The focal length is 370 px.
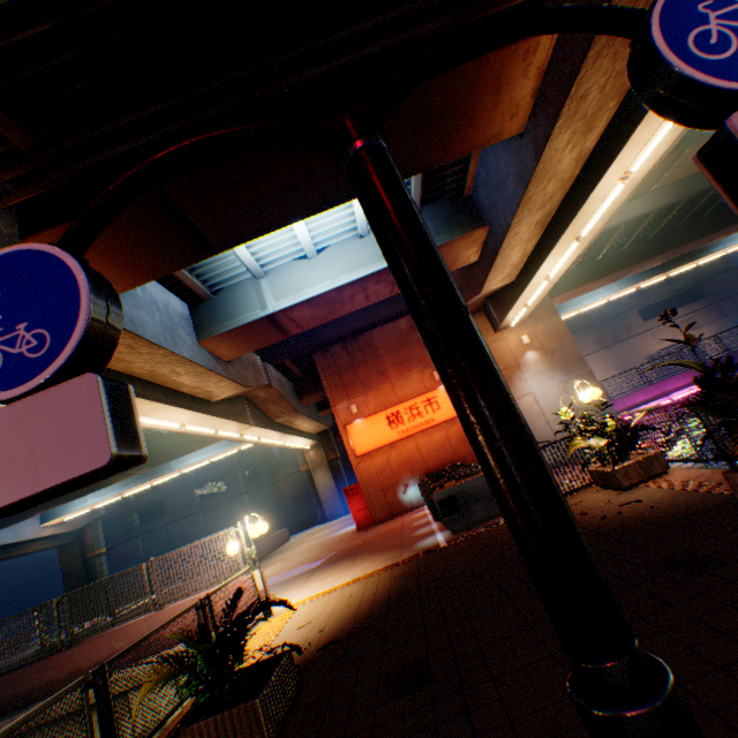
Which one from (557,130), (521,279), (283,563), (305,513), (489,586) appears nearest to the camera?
(489,586)

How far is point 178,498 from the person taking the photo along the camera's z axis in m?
42.4

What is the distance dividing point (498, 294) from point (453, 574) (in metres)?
12.6

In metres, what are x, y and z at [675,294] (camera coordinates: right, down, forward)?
(35.94, -8.73, 43.31)

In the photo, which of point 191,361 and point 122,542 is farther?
point 122,542

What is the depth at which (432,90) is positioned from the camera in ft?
21.1

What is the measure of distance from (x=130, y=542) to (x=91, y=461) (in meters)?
52.0

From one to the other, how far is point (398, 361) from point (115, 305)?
57.0ft

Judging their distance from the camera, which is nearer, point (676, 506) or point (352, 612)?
point (676, 506)

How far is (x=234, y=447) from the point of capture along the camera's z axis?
27.7 metres

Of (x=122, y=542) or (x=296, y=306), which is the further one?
(x=122, y=542)

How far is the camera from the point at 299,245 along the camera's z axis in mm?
11406

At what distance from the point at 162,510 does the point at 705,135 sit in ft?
172

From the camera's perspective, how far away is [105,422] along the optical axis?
1.09m

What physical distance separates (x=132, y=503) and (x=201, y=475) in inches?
340

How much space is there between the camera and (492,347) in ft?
59.9

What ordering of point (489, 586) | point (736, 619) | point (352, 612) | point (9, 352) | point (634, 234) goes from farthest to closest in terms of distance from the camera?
point (634, 234), point (352, 612), point (489, 586), point (736, 619), point (9, 352)

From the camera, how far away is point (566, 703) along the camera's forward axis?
2.74 meters

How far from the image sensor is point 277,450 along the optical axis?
43188 mm

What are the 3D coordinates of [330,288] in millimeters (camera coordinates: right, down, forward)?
(-1195, -2479, 11414)

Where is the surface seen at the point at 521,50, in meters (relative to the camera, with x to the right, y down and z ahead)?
(2.63, -5.48, 6.35)

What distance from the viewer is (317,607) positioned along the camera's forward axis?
770 cm

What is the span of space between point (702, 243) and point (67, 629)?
117 ft
